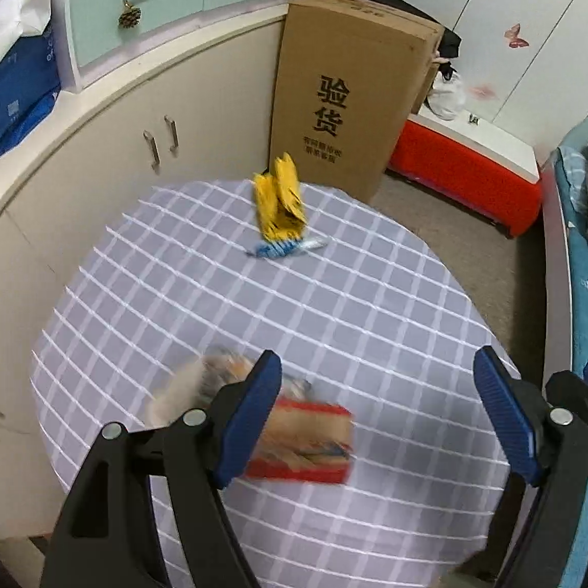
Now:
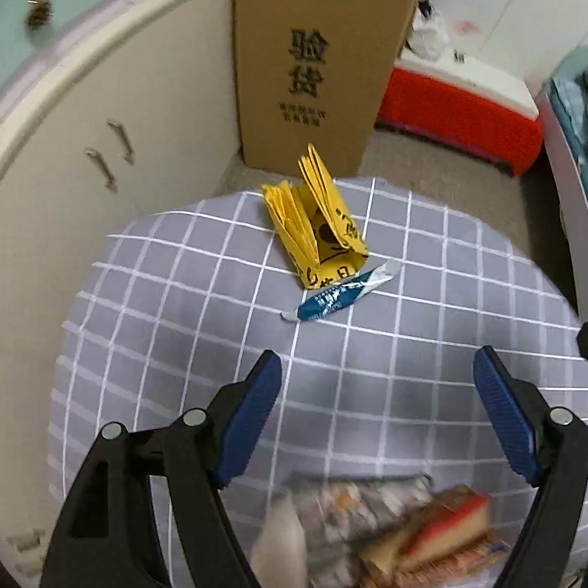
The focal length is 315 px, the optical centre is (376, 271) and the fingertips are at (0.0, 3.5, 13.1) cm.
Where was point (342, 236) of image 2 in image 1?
[288, 205]
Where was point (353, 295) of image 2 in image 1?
[292, 248]
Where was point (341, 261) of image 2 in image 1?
[291, 228]
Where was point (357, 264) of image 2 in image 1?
[300, 232]
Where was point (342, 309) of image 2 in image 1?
[285, 257]
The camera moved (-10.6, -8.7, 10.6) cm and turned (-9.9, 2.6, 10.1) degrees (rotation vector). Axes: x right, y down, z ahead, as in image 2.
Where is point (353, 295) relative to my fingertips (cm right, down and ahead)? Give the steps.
In image 1: (292, 248)
Lens distortion: small
With the camera's turn undone = (292, 248) rotated by (9.9, -2.6, -10.1) degrees = (267, 209)
Shift in x = 267 - 353 = -86 px
Pixels from centre = 267 - 376 = -109 px
Depth = (focal length * move right - pixels from centre * move ahead) / shift = (315 * (-10.6) - (-109) * 10.6) / (-86) = (-3339 - (-1155.4)) / (-86) = -2183.6 / (-86) = 25.4 cm
Right of the camera = (x - centre x) * depth / focal length = (353 - 376) * 25.4 / 315 = -1.9 cm
Down from the camera = (y - centre y) * depth / focal length = (295 - 271) * 25.4 / 315 = 1.9 cm
From the fingertips = (right, down, depth) - fingertips = (-1.9, 1.9, 25.4) - (0.0, 3.5, 13.1) = (-1.9, -1.6, 12.3) cm
Between the fingers? no
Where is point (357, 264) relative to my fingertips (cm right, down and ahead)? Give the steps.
In image 1: (300, 232)
Lens distortion: small
With the camera's turn undone = (300, 232) rotated by (9.9, -2.6, -10.1) degrees = (271, 191)
Shift in x = 271 - 357 = -86 px
Pixels from centre = 271 - 376 = -105 px
Depth = (focal length * move right - pixels from centre * move ahead) / shift = (315 * (-10.6) - (-105) * 10.6) / (-86) = (-3339 - (-1113)) / (-86) = -2226 / (-86) = 25.9 cm
Right of the camera = (x - centre x) * depth / focal length = (357 - 376) * 25.9 / 315 = -1.6 cm
Down from the camera = (y - centre y) * depth / focal length = (264 - 271) * 25.9 / 315 = -0.6 cm
From the fingertips = (right, down, depth) - fingertips = (-1.6, -0.6, 25.9) - (0.0, 3.5, 13.1) = (-1.6, -4.1, 12.8) cm
Between the fingers? no
